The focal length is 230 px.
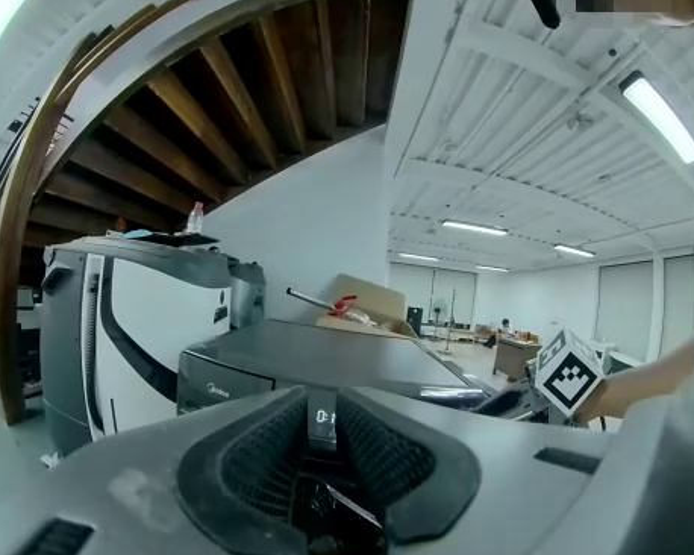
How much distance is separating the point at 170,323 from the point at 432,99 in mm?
2192

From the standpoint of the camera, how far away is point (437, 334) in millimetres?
5134

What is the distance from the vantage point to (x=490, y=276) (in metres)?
4.91

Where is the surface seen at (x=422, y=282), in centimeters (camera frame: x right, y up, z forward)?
(169.9, -12.0, 514.0)

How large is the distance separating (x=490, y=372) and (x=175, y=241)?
524.9cm

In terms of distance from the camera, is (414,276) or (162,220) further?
(414,276)

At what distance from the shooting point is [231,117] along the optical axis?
1.04m

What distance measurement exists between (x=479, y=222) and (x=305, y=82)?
3502 mm

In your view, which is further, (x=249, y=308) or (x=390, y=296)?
(x=390, y=296)

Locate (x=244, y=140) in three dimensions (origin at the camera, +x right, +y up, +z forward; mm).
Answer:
(-654, 919, 1281)

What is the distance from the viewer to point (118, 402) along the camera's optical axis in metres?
0.41

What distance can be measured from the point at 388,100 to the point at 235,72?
1.20 m

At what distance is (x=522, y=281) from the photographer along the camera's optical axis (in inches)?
192.65

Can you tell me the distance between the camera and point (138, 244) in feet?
1.70

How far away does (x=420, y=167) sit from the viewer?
2425 millimetres

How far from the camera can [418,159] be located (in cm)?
240.9

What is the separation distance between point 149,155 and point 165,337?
1070mm

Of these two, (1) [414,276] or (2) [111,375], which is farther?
(1) [414,276]

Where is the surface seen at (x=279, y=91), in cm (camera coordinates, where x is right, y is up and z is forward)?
(-34.6, 104.8, 103.4)

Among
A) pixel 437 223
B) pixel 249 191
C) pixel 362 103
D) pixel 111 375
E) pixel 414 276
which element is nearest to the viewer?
pixel 111 375

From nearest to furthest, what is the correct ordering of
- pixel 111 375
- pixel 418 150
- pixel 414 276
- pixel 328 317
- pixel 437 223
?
pixel 111 375 → pixel 328 317 → pixel 418 150 → pixel 437 223 → pixel 414 276

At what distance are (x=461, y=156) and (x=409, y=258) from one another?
2724 millimetres

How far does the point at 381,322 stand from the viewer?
5.233 feet
